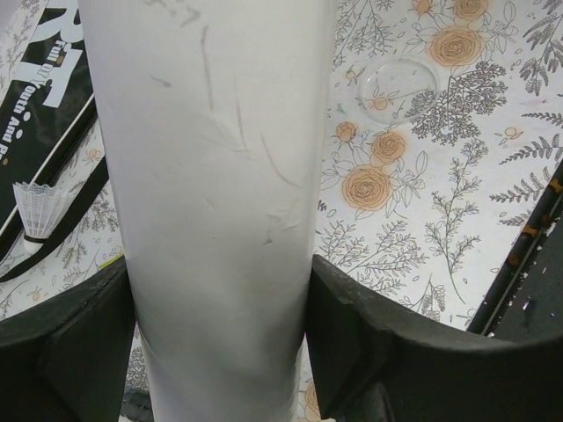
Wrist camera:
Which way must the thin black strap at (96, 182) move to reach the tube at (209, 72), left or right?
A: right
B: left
A
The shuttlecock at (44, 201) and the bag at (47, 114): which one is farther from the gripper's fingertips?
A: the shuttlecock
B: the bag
B
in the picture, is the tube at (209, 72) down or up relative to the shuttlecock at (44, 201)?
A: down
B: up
B
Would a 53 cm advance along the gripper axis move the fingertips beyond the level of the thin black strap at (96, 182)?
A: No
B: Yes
B
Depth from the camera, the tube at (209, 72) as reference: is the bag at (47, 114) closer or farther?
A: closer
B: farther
B
